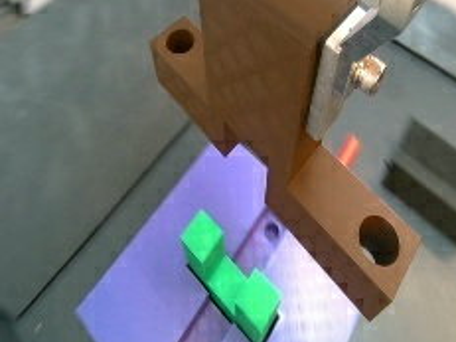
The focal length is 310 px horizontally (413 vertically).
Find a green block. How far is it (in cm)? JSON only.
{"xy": [257, 305], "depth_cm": 27.0}
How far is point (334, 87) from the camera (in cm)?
11.9
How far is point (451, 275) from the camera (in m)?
0.387
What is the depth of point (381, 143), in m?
0.482
